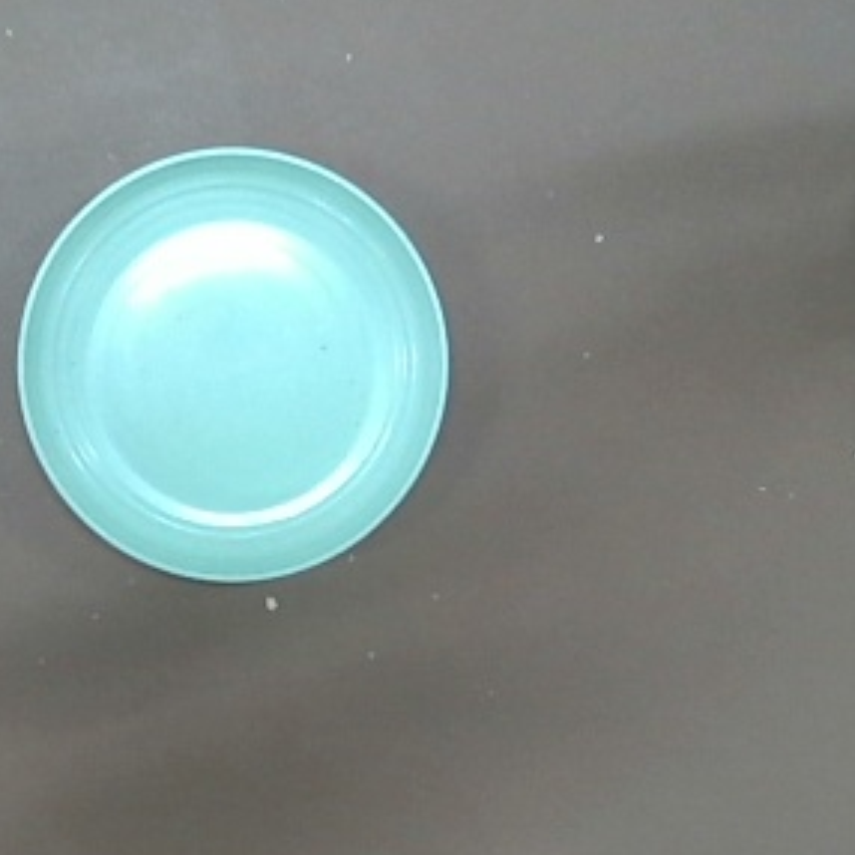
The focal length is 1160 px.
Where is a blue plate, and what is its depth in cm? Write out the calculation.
Position in the image: (234, 342)
Edges: (233, 150), (233, 581)
Apparent size = 581 - 150 = 431 px
True size ≈ 19.8 cm
Depth = focal length × true size / apparent size = 1160 × 19.8 / 431 = 53.3 cm
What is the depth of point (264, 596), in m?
0.576
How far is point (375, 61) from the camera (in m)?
0.540
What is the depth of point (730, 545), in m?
0.595
